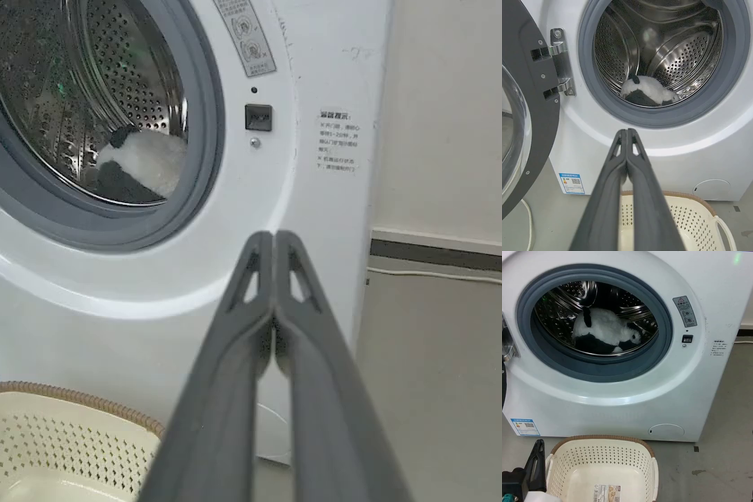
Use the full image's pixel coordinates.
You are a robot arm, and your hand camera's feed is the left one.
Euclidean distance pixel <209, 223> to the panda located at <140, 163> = 22 cm.
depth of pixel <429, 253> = 94 cm.
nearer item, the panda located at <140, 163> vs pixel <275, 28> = Pixel <275, 28>.
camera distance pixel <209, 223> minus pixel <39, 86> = -12 cm.
